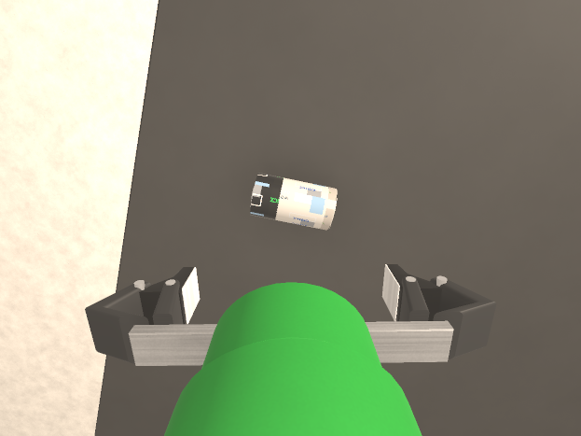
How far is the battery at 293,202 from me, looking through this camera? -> Around 22.4 cm
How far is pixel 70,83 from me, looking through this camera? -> Around 111.7 cm
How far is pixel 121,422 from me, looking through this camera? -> Around 34.1 cm
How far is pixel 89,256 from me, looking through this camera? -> Around 133.7 cm
